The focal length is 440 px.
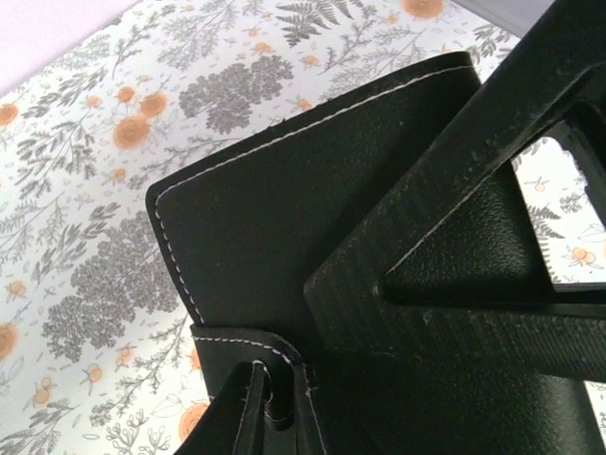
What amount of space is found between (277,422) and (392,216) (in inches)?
2.06

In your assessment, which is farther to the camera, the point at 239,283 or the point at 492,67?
the point at 492,67

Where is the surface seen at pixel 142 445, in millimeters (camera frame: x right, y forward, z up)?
(-127, 332, -173)

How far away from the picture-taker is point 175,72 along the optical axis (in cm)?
48.7

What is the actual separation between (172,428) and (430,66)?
13.43 inches

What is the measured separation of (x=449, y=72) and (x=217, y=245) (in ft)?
0.204

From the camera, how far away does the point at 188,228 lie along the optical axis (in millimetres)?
106

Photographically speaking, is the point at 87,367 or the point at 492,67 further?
the point at 492,67

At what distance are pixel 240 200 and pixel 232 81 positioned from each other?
414 mm

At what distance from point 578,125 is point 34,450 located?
41.7cm

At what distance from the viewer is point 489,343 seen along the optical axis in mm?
72

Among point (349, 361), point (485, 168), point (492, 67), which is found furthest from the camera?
point (492, 67)

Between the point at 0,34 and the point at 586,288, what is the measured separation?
0.568 m

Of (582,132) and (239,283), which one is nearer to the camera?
(582,132)

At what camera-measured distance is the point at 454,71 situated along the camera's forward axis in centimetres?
8.5

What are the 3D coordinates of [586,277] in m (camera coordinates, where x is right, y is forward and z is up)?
(0.236, 0.378, -0.042)

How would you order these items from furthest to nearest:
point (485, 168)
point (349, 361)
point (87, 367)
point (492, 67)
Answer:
1. point (492, 67)
2. point (87, 367)
3. point (349, 361)
4. point (485, 168)

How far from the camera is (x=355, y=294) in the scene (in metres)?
0.084

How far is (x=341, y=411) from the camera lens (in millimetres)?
70

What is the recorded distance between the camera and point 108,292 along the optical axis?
384 millimetres

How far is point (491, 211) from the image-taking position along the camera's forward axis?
0.080 m

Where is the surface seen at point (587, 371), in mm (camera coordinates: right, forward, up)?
(41, 66, -21)

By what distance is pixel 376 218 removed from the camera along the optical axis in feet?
0.264
